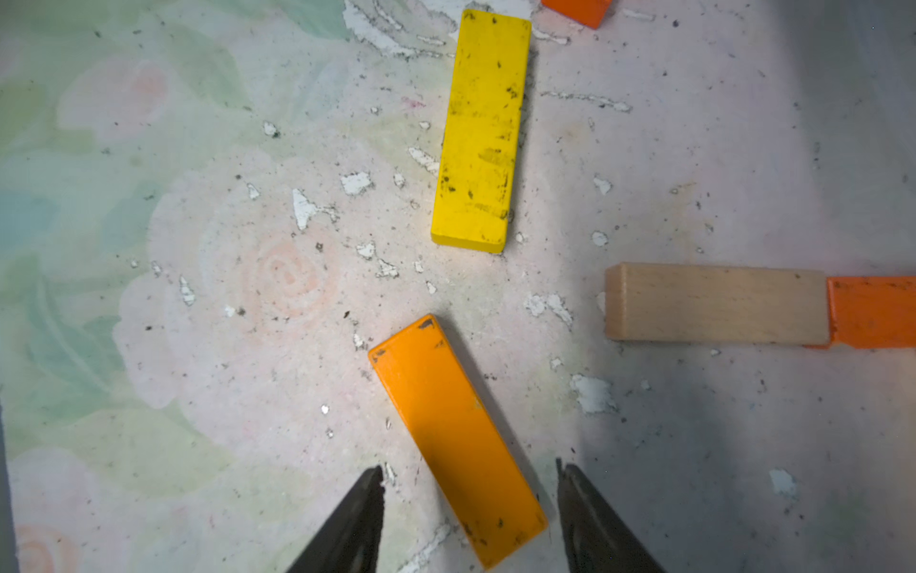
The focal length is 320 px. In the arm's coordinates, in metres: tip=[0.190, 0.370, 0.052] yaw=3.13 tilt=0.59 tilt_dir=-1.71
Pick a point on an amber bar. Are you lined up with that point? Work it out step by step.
Amber bar: pixel (445, 427)
Spot straight below the gripper: (458, 451)
Error right in the picture ≈ -0.005 m
Error up in the picture ≈ 0.009 m
Picture right, in the arm's axes = (cos(yaw), sin(yaw)) = (cos(3.13), sin(3.13)) = (-1.000, 0.012)
Picture up, in the arm's axes = (-sin(yaw), cos(yaw)) = (-0.012, -1.000)
Move = error right × picture right + error up × picture up = -0.005 × (-1.000, 0.012) + 0.009 × (-0.012, -1.000) = (0.005, -0.009) m
Goal = tip + move = (0.190, 0.370) + (0.005, -0.009) = (0.195, 0.361) m
Distance to move = √(0.005² + (-0.009)²) = 0.010 m
Lined up (within 0.02 m)? 0.010 < 0.02, so yes
